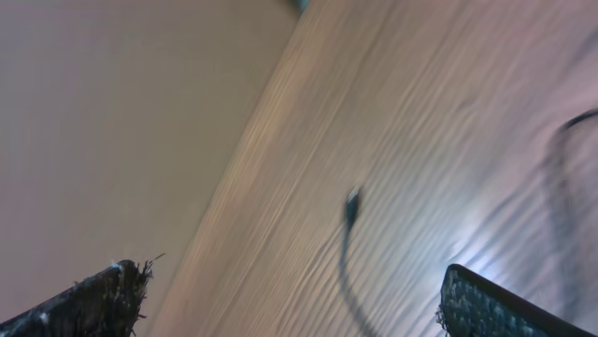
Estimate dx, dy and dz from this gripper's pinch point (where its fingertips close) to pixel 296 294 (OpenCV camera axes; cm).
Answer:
(0.0, 12.7, 29.1)

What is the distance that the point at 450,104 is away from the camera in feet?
1.010

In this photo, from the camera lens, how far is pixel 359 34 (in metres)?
0.408

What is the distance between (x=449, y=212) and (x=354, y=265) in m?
0.118

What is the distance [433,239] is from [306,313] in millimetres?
181

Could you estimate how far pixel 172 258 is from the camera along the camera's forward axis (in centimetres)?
57.2

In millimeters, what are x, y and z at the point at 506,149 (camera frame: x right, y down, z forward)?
(187, -16, 267)

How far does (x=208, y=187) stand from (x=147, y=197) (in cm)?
10.4

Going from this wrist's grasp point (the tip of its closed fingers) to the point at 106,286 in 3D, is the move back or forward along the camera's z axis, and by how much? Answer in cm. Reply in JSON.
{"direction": "back", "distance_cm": 1.9}

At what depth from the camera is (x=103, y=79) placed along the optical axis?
383mm

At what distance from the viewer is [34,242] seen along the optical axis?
0.422 meters

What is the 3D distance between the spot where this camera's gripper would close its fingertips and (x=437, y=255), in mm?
239

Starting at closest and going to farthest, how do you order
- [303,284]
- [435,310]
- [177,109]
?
[435,310], [303,284], [177,109]

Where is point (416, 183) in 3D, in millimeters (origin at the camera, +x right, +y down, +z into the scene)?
(125, 17, 315)

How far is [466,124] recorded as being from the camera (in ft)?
0.965

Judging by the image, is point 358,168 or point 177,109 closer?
point 358,168

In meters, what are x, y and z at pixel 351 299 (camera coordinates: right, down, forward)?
(0.061, 0.146, 0.335)

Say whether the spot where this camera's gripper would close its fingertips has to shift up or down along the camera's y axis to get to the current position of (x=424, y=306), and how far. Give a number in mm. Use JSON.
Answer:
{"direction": "down", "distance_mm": 96}

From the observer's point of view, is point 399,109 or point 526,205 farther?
point 399,109

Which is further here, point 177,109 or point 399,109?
point 177,109

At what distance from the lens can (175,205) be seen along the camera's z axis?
0.525 metres

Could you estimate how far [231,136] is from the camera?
0.529 m

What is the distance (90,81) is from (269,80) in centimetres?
26.0

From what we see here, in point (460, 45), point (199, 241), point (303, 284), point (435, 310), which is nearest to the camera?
point (435, 310)

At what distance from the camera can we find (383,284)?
0.315m

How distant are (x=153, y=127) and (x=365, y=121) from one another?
0.305m

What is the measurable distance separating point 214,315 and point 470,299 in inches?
19.18
